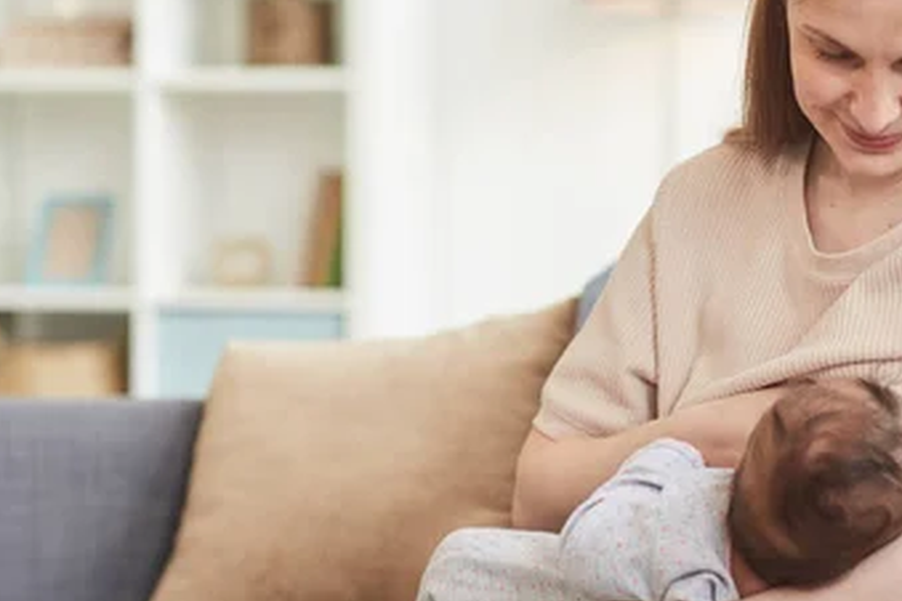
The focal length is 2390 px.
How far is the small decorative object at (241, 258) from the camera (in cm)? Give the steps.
Edges: (210, 261), (273, 261)
Actual size ≈ 12.8 cm
Size in pixels = 273 - 210 = 63 px
Depth = focal length · actual size / size in pixels = 2390 · 12.8 / 63 = 485.6 cm
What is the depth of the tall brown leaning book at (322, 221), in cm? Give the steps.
Edges: (324, 170), (322, 289)
Actual size ≈ 23.6 cm
Size in pixels = √((324 - 322)² + (289 - 170)²) = 119 px
Depth = focal length · actual size / size in pixels = 2390 · 23.6 / 119 = 474.0 cm
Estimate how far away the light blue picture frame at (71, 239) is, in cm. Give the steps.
Edges: (72, 194), (72, 285)
Actual size ≈ 18.6 cm
Size in pixels = 285 - 194 = 91 px
Depth = focal length · actual size / size in pixels = 2390 · 18.6 / 91 = 488.5 cm
